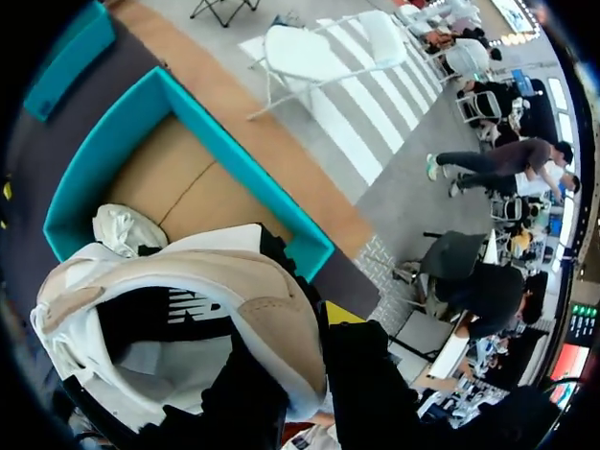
Q1. Need the farther of the surface at (341, 60) and the surface at (408, 76) from the camera.
A1. surface at (408, 76)

Q2. So how far is the surface at (406, 172) from the surface at (219, 183)? (in meters) Just the number.
A2. 1.71

Q3. Which is nearer to the camera, would you say: the surface at (284, 180) or the surface at (406, 172)?
A3. surface at (284, 180)

Q4. Say which is nearer to the lens: the surface at (219, 183) or the surface at (441, 157).
A4. surface at (219, 183)

Q5. What's the distance from my viewpoint to the surface at (357, 154)? (in meters) Just the number.
A5. 1.37

